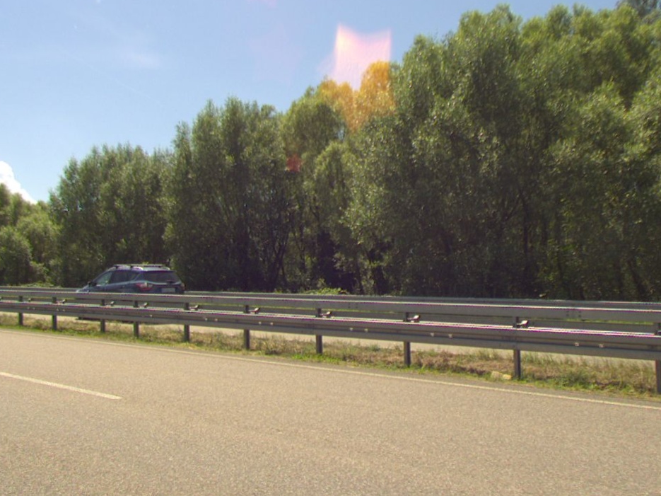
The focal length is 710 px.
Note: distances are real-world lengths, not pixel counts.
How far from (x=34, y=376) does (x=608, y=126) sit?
24801mm

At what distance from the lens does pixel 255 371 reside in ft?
36.0

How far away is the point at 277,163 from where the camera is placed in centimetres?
4430

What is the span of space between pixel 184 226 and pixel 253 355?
105 feet

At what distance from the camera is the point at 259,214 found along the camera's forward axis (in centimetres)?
4202

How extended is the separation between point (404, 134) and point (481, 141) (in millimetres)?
3357

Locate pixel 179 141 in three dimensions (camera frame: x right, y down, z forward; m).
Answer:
(-9.44, -6.46, 43.91)

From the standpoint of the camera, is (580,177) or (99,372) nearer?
(99,372)

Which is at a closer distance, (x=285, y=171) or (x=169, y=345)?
(x=169, y=345)

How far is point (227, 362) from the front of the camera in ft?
39.8

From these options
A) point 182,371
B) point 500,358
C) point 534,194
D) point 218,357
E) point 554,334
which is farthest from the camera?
point 534,194

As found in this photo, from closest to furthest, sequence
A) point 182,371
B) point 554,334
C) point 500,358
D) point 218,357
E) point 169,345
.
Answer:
1. point 554,334
2. point 182,371
3. point 500,358
4. point 218,357
5. point 169,345

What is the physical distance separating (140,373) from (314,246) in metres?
45.7

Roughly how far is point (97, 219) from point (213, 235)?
14.6 m

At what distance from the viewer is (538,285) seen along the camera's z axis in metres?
30.9

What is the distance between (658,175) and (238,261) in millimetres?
23956

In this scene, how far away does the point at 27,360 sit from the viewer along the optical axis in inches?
488

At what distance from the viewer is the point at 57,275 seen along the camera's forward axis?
5156 cm

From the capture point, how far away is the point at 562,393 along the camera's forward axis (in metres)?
8.96

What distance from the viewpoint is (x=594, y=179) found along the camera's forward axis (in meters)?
27.1

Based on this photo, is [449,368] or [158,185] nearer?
[449,368]

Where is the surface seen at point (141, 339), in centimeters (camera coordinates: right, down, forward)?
(-445, 208, 1634)

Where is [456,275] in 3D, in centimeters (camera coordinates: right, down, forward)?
(522, 114, 2962)
